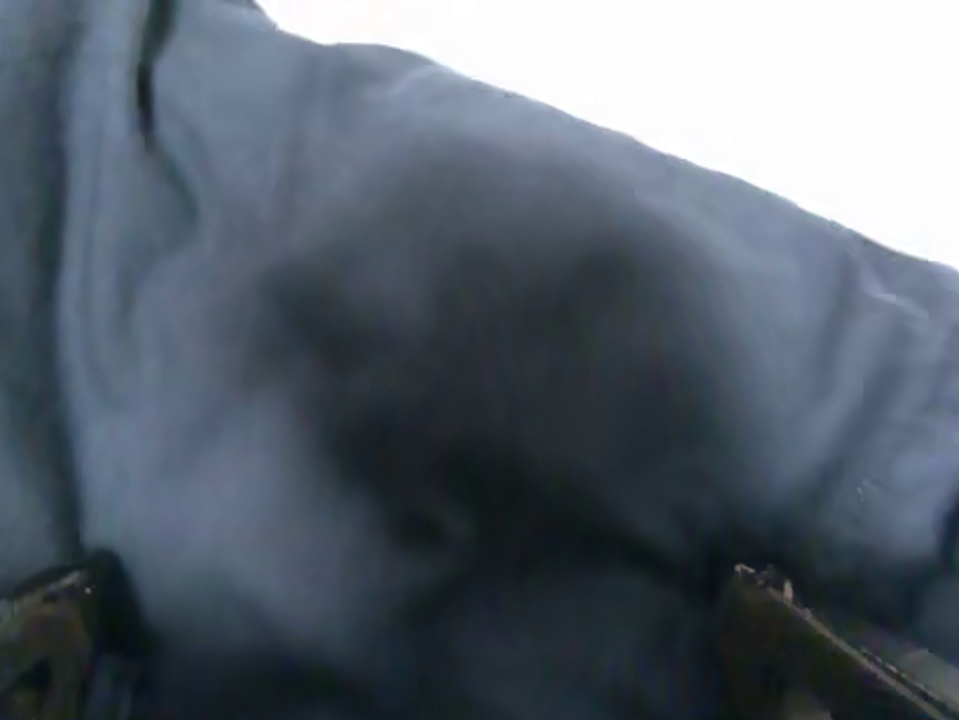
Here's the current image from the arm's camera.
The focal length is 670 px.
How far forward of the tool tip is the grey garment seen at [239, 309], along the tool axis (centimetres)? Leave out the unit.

1.9

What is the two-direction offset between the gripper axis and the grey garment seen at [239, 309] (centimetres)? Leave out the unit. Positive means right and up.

[-2.4, 3.8]

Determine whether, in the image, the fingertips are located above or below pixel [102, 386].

below

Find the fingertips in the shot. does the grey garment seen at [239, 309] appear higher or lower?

higher

